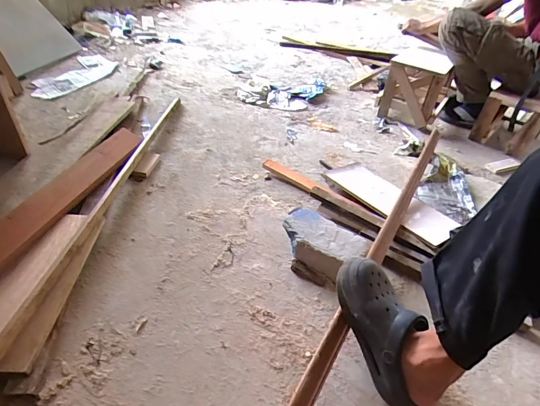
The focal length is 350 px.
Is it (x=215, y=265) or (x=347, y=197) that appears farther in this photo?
(x=347, y=197)

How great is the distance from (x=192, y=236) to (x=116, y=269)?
0.639 feet

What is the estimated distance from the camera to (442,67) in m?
1.74

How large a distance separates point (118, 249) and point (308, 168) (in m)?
0.64

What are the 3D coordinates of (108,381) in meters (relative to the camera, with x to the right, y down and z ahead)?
(-0.286, 0.315, 0.624)

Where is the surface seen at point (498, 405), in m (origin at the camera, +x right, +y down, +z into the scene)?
(0.423, 0.375, 0.653)

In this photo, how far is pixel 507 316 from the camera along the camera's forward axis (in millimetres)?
505

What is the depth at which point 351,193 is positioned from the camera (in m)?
1.05

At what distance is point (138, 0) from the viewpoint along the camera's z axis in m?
2.39

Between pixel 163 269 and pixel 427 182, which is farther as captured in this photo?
pixel 427 182

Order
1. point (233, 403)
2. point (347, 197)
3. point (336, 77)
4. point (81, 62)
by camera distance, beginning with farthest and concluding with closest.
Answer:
point (336, 77), point (81, 62), point (347, 197), point (233, 403)

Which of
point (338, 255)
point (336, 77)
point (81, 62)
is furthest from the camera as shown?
point (336, 77)

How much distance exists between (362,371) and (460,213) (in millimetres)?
637

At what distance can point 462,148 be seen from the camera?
58.09 inches

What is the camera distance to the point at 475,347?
0.53 metres

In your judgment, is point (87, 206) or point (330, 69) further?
point (330, 69)

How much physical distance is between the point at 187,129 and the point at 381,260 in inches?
32.90

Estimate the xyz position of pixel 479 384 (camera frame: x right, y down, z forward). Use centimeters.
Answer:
(40.5, 35.1, 68.0)

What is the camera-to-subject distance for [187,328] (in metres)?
0.71

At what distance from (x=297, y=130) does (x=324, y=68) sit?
0.88m

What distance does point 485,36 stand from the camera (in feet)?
4.58

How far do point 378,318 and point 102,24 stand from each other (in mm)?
2194

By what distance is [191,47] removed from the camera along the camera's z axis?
78.90 inches
